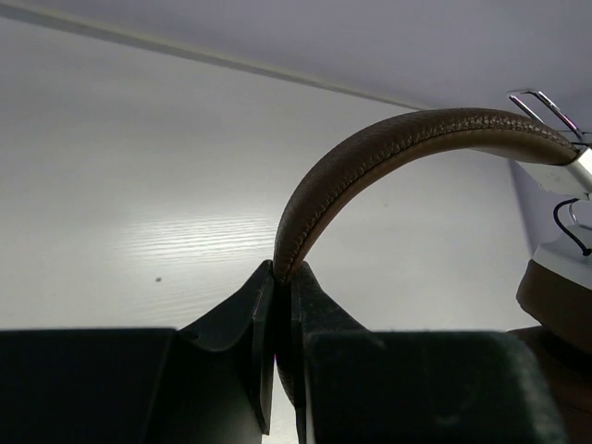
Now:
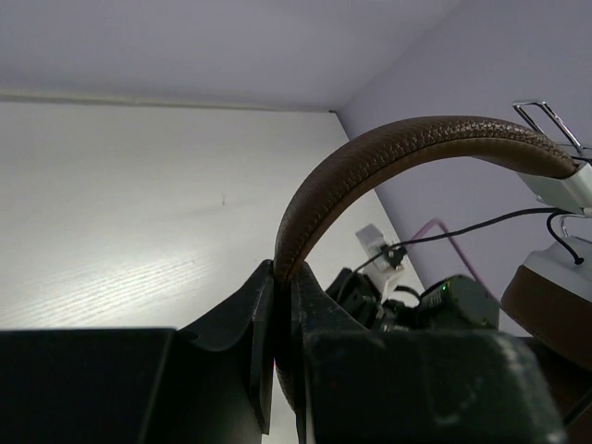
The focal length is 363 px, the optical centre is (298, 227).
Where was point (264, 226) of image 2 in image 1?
[417, 238]
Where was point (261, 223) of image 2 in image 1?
[415, 234]
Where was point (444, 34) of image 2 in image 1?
out of view
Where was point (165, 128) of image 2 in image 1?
[348, 117]
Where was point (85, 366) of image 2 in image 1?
on the gripper
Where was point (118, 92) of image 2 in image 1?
[315, 73]
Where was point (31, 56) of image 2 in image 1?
[264, 29]
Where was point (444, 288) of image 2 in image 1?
moved
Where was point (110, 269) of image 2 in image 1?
hidden
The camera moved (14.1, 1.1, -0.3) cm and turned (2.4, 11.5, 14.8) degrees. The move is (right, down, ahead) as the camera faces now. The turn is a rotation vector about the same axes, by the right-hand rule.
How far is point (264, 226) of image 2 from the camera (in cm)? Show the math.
Same point in image 1: (417, 238)
Lens distortion: small
With the camera's turn undone = (417, 238) rotated by (-2.4, -11.5, -14.8) degrees = (342, 232)
Parallax in x = 342 - 264 = 78 px
Pixels from centre = 342 - 298 = 44 px
Depth = (focal length * move right - pixels from centre * move ahead) / parallax = (363 * 14.1 - 44 * (-0.3)) / 78 = (5118.3 - (-13.2)) / 78 = 5131.5 / 78 = 65.8 cm
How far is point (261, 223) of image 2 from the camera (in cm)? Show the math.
Same point in image 1: (415, 234)
Lens distortion: small
With the camera's turn undone = (415, 234) rotated by (-2.4, -11.5, -14.8) degrees = (339, 229)
Parallax in x = 339 - 261 = 78 px
Pixels from centre = 339 - 298 = 41 px
Depth = (focal length * move right - pixels from centre * move ahead) / parallax = (363 * 14.1 - 41 * (-0.3)) / 78 = (5118.3 - (-12.3)) / 78 = 5130.6 / 78 = 65.8 cm
